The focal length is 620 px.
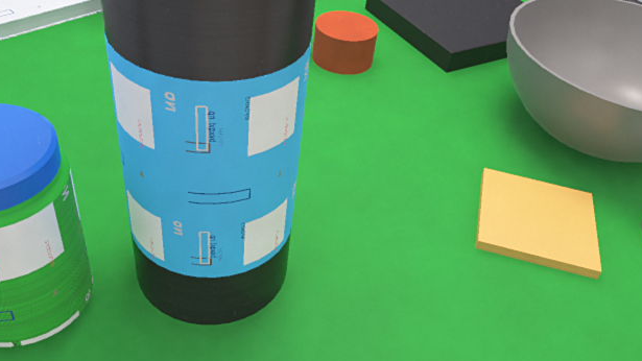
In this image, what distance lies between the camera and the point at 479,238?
0.403 meters

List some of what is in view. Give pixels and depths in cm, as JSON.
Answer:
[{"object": "cylinder", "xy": [345, 42], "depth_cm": 53.0}, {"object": "box", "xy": [448, 19], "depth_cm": 60.8}]

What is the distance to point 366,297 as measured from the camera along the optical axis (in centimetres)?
36.5

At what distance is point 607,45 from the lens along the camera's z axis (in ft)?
1.843

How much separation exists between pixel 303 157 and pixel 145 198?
183 millimetres

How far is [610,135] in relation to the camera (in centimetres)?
43.3

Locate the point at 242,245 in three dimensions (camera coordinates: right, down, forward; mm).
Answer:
(-38, 32, 305)

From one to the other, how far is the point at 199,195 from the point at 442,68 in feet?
1.175

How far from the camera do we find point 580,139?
1.491 feet

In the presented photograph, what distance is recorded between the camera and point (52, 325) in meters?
0.314

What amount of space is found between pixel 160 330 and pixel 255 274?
61 mm

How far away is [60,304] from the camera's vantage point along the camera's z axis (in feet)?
1.018

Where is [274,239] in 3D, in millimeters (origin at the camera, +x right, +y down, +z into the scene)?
(-24, 30, 320)

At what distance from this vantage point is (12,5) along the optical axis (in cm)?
55.0
